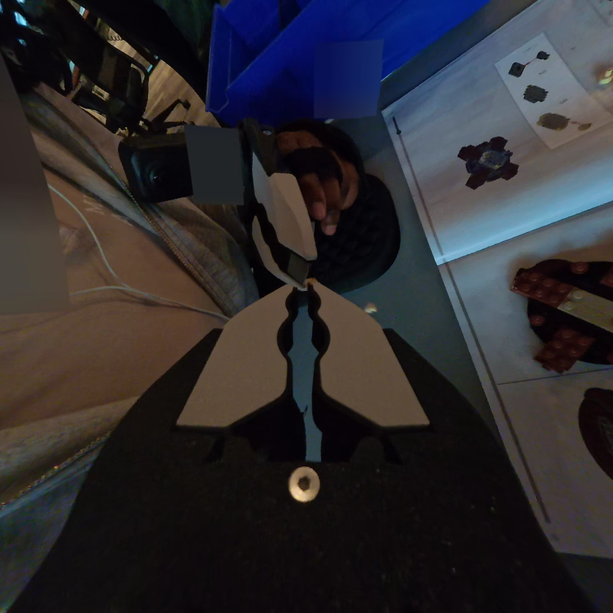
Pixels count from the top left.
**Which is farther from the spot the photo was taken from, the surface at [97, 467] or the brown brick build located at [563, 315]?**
The brown brick build located at [563, 315]

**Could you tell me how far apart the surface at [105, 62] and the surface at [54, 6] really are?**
30.8 cm

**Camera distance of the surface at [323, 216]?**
17.1 cm

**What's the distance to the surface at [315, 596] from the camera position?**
3.7 cm

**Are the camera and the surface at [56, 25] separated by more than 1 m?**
Yes

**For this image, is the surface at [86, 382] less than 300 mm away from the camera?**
Yes

